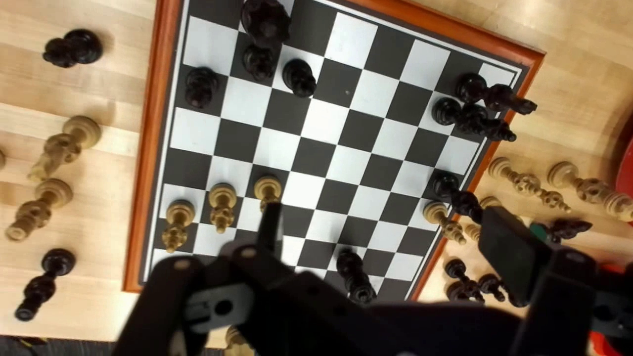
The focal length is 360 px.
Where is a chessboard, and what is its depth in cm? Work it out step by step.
Pixel: (326, 121)
Edge pixels: (141, 140), (491, 154)
Size in the image = sqrt((491 - 141)^2 + (154 - 140)^2) = 350 px
Actual size ≈ 36.9 cm
Distance from the camera = focal length * actual size / size in the image = 360 * 36.9 / 350 = 38.0 cm
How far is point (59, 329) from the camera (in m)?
0.439
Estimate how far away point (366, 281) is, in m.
0.389
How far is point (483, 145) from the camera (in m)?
0.404
